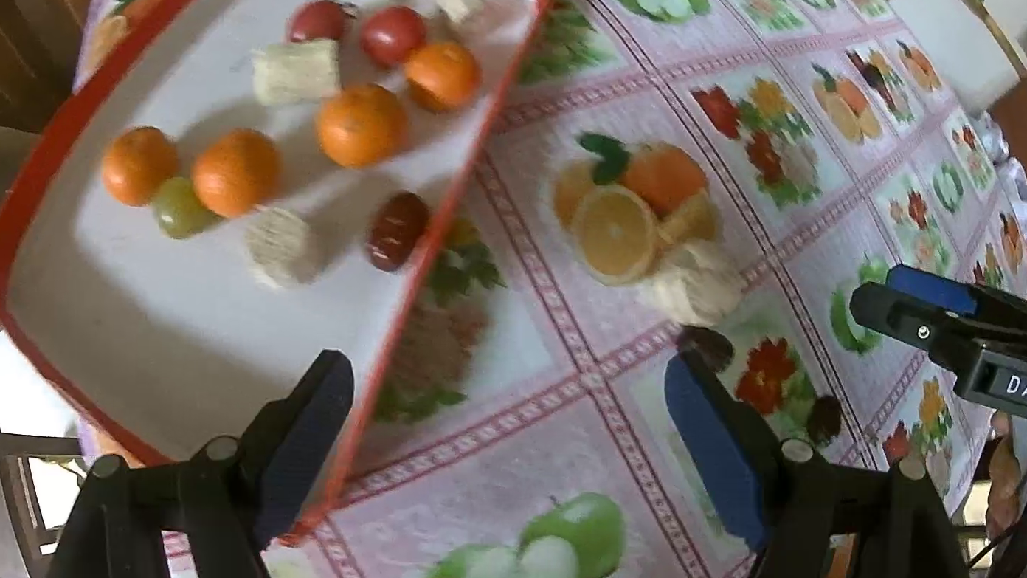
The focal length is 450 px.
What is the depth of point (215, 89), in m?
0.19
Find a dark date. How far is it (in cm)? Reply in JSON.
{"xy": [401, 221], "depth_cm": 16.1}
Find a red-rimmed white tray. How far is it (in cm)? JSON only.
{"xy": [159, 334], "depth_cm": 13.7}
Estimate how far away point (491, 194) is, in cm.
19.9
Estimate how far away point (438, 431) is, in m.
0.15
